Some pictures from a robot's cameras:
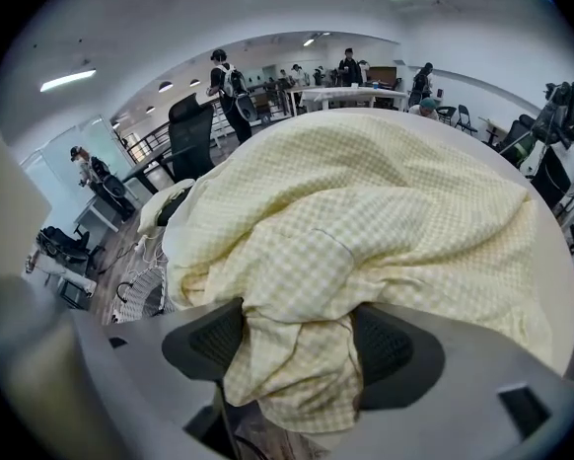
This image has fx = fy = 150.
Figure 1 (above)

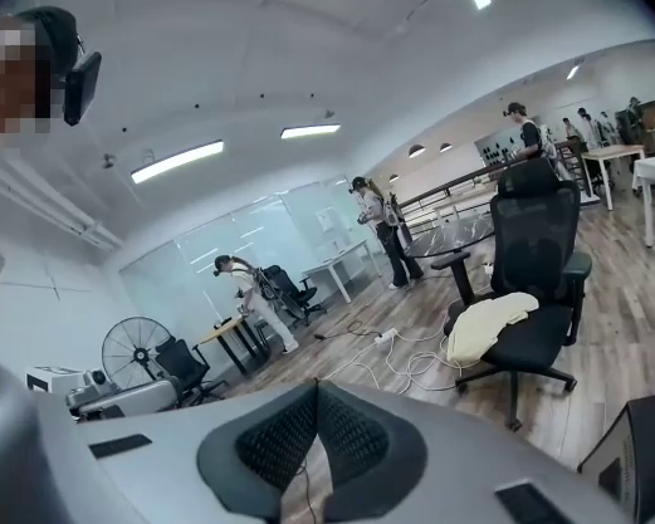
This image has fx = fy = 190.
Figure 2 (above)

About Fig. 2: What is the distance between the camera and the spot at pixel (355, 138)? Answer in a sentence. The z-distance from the camera to the spot at pixel (355, 138) is 5.2 m.
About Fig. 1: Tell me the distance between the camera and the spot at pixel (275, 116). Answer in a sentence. The spot at pixel (275, 116) appears at a camera distance of 4.2 m.
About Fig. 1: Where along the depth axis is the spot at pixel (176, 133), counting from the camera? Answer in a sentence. The depth of the spot at pixel (176, 133) is 1.1 m.
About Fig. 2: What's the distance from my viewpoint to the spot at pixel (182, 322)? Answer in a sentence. In camera coordinates, the spot at pixel (182, 322) has a depth of 2.7 m.
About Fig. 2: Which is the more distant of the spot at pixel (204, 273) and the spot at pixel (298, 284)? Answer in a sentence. As for the spot at pixel (204, 273) and the spot at pixel (298, 284), the farther away is the spot at pixel (298, 284).
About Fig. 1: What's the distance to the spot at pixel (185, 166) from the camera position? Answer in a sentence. The camera is separated from the spot at pixel (185, 166) by 1.3 m.
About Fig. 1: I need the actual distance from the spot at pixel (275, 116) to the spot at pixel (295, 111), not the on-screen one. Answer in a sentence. Going straight from the spot at pixel (275, 116) to the spot at pixel (295, 111) covers 1.0 m.
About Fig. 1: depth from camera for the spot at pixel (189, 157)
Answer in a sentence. The estimated depth of the spot at pixel (189, 157) from the camera is 1.2 m.
